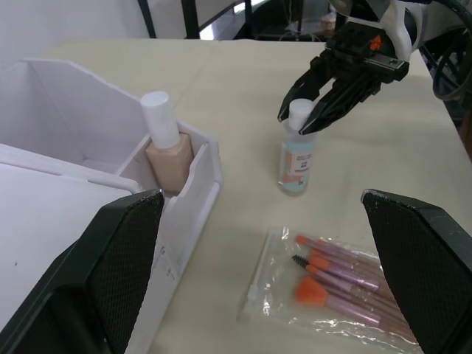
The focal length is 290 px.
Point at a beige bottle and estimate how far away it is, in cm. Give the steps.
Position in the image: (169, 153)
Endpoints: (146, 150), (185, 134)
Size in the image = sqrt((185 - 146)^2 + (150 - 134)^2) = 42 px
Actual size: about 4.0 cm
Depth = focal length * actual size / size in the image = 290 * 4.0 / 42 = 27.6 cm
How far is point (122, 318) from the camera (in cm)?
6.8
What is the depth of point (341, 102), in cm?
25.7
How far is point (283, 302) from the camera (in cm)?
23.3
